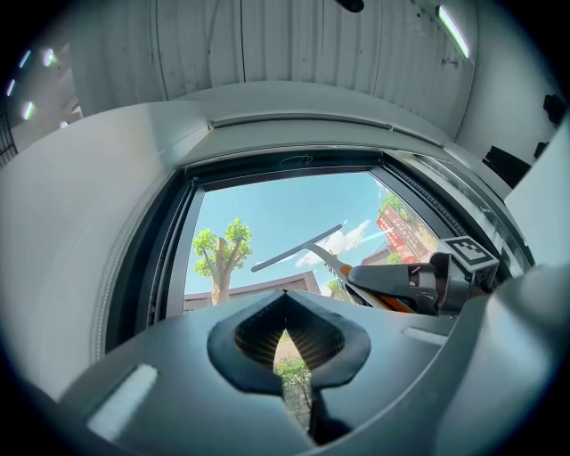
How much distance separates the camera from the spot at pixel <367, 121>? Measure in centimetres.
about 98.4 cm
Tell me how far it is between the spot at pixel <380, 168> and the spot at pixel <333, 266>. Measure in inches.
about 22.2 in
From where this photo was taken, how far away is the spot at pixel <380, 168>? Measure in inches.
about 19.7 in
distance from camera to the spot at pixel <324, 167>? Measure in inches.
about 17.5 in
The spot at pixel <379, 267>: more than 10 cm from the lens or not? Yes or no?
yes
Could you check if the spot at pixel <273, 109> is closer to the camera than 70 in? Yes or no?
yes
